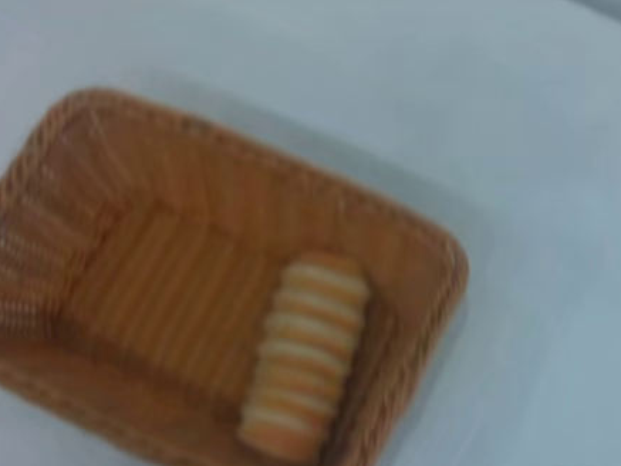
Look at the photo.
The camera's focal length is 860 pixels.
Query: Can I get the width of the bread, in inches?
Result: 2.3 inches
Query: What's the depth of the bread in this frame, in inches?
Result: 21.8 inches
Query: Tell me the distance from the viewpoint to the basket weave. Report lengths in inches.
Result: 24.3 inches
